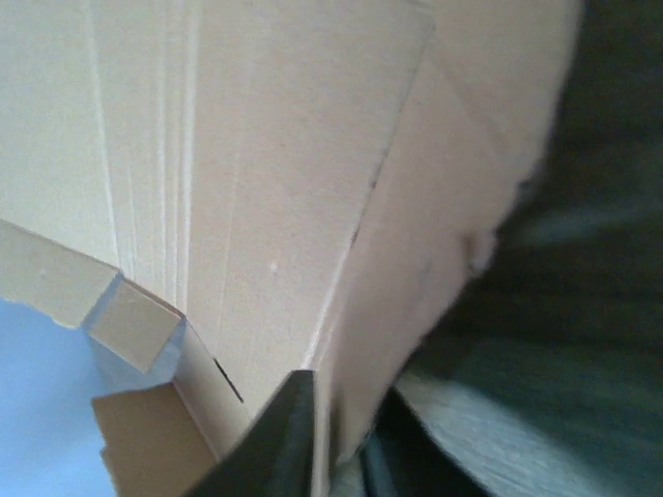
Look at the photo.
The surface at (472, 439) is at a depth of 3.7in.
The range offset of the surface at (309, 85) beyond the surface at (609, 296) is 1.5in.
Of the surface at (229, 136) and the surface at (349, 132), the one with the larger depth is the surface at (229, 136).
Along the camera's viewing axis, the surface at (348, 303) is 4.6in out.
